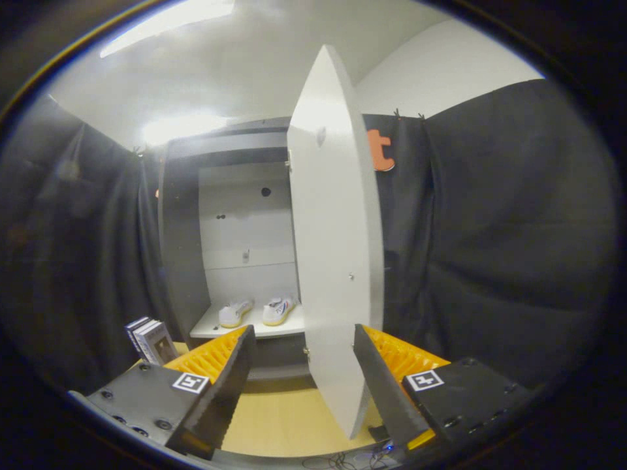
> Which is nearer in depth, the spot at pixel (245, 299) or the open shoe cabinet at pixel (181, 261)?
the open shoe cabinet at pixel (181, 261)
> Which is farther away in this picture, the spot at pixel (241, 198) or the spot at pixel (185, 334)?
the spot at pixel (241, 198)
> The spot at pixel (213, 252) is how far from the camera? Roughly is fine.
73 cm
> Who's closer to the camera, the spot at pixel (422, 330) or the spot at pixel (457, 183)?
the spot at pixel (457, 183)
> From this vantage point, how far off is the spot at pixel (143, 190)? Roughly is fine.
85 cm
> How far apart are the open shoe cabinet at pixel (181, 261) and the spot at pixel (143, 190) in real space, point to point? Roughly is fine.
73 cm
